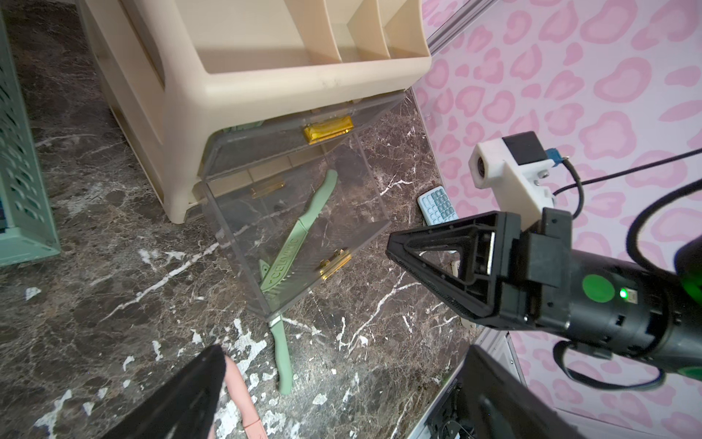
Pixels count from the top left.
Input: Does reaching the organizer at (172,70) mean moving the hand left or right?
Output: Left.
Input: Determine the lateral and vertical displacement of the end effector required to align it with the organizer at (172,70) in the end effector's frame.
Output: 0.065 m to the left; 0.093 m up.
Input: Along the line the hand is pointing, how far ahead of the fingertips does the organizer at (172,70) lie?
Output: About 0.046 m.
